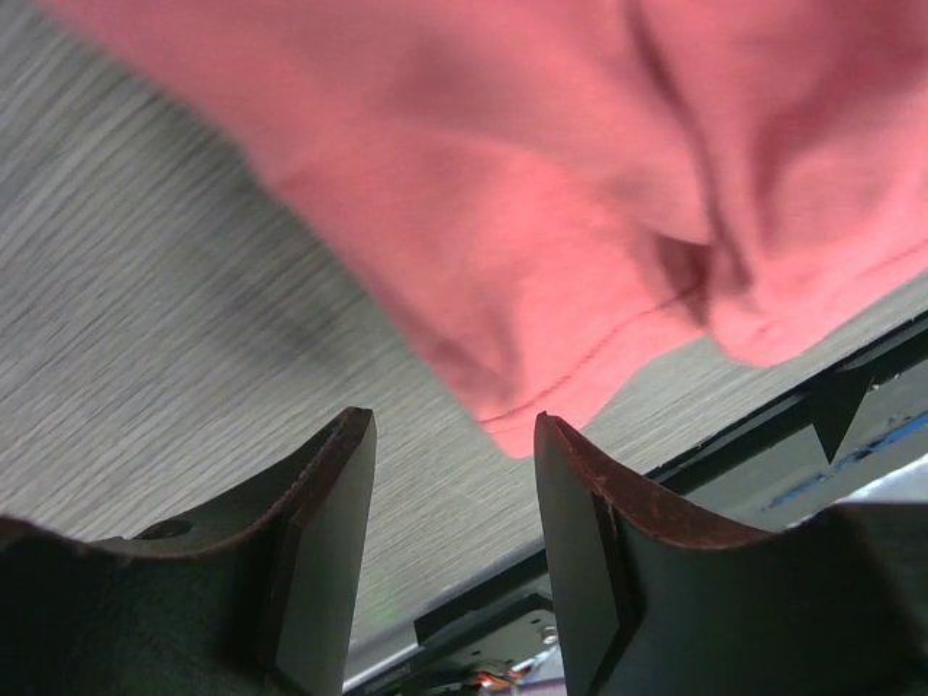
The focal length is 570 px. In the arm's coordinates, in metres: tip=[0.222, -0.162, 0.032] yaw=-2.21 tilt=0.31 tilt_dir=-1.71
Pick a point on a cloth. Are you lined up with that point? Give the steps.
Cloth: pixel (569, 189)
Spot straight below the gripper: (438, 380)
Gap right in the image ≈ 0.032 m
Gap up in the image ≈ 0.055 m
Image right, in the arm's axes = (cos(yaw), sin(yaw)) = (cos(-2.21), sin(-2.21)) = (-0.597, -0.803)
Image up, in the arm's axes = (-sin(yaw), cos(yaw)) = (0.803, -0.597)
Move = gap right × image right + gap up × image up = 0.032 × (-0.597, -0.803) + 0.055 × (0.803, -0.597) = (0.025, -0.059) m
New position = tip + move = (0.222, -0.162) + (0.025, -0.059) = (0.247, -0.221) m
Length of the move = √(0.025² + (-0.059)²) = 0.064 m
Lined up (within 0.02 m)? 0.064 ≥ 0.02, so no
